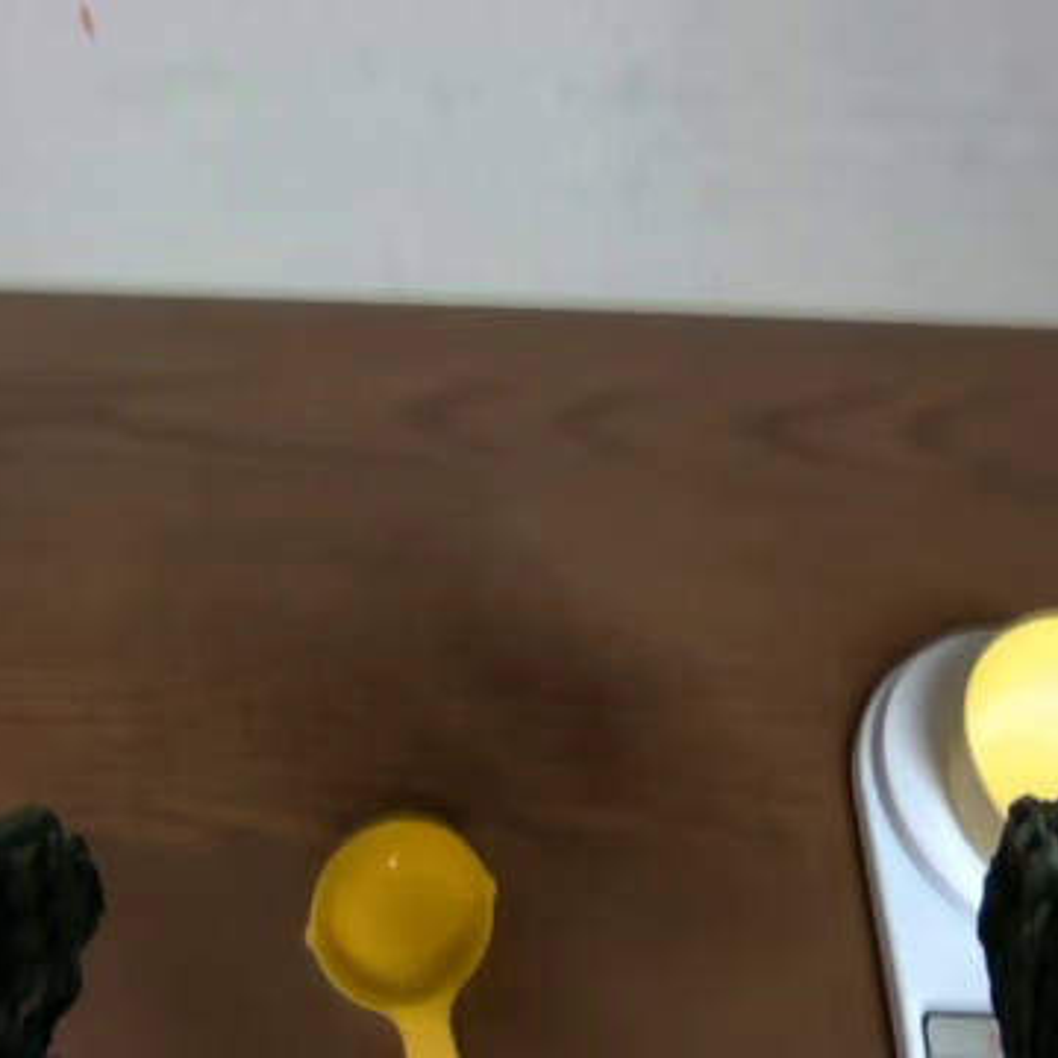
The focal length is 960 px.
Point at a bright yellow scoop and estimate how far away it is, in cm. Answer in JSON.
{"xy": [401, 924], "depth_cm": 36.4}
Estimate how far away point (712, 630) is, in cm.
46.3
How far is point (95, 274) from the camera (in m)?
0.586
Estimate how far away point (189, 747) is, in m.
0.410
